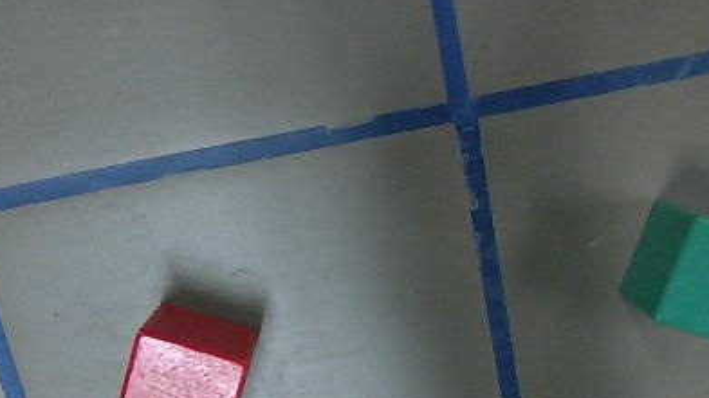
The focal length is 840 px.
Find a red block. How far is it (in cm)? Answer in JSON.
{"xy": [190, 359], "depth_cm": 35.6}
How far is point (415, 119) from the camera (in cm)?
38.1
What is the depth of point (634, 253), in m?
0.402
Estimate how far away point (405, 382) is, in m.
0.418
